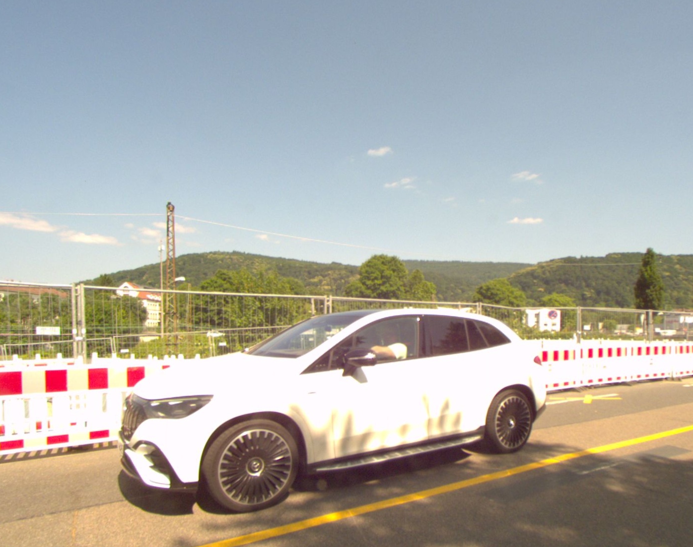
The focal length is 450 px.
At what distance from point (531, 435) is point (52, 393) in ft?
17.7

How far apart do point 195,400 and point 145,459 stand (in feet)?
1.87

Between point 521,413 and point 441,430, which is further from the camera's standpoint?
point 521,413

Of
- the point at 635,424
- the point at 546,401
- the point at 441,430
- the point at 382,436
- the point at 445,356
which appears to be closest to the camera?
the point at 382,436

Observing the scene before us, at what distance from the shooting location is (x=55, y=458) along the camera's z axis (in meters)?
4.86

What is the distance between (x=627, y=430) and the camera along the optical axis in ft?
21.2

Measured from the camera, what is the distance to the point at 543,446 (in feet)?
16.5

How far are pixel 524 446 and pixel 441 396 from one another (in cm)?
143

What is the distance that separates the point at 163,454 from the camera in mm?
3195

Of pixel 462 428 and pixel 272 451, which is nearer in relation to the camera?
pixel 272 451

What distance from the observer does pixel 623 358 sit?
35.5 feet

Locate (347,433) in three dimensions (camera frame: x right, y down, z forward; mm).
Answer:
(9, 1381, 3753)

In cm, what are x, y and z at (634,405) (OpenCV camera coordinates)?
(591, 266, 859)

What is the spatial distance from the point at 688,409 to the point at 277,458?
8497 millimetres

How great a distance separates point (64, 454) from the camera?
4.90m

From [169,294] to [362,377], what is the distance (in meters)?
30.4

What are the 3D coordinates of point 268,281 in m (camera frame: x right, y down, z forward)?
(-3.79, 0.51, 23.10)

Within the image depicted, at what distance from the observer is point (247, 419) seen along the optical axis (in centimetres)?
337

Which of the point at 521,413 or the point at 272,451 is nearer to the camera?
the point at 272,451

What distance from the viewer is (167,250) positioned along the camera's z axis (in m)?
31.9

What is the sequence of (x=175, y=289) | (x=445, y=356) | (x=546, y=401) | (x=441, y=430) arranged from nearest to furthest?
(x=441, y=430) → (x=445, y=356) → (x=546, y=401) → (x=175, y=289)

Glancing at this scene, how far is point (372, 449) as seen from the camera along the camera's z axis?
386 centimetres

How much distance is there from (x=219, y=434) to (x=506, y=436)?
318 centimetres
